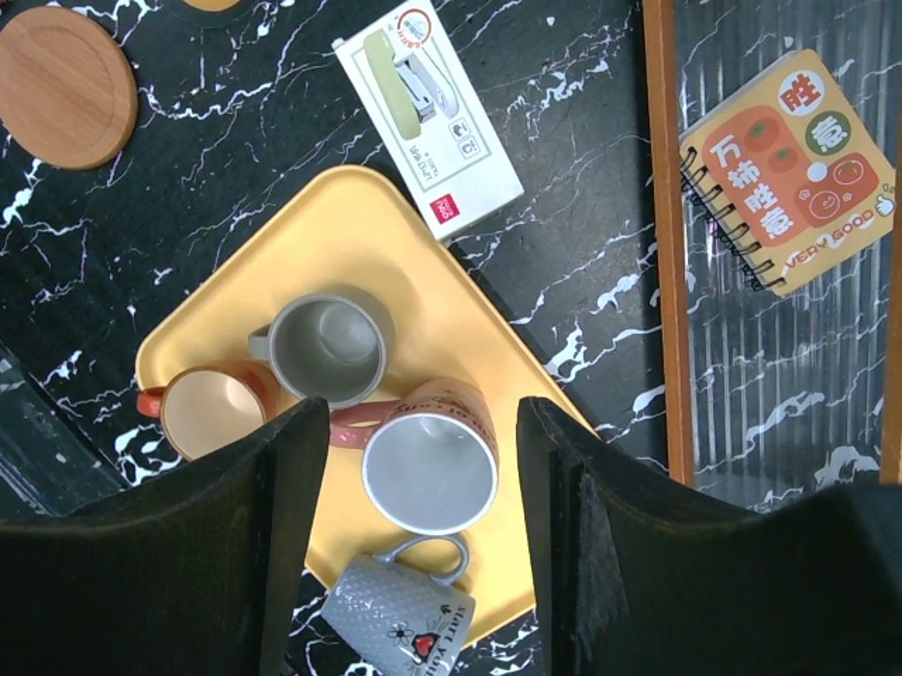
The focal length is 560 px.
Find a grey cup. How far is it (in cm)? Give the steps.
Location: (402, 616)
Edges: (324, 605), (474, 605)
Apparent size = 474 - 324 = 150 px
Real size ≈ 9.6 cm
Distance = focal length · real size / apparent size = 560 · 9.6 / 150 = 35.8 cm
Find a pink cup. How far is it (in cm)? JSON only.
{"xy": [430, 447], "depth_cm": 33.6}
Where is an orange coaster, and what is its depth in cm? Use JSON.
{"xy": [66, 80], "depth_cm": 32.5}
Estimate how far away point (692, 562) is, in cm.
5.0
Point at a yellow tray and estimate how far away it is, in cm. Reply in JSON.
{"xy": [348, 231], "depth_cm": 33.5}
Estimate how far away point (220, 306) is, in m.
0.356
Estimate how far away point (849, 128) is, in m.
0.281
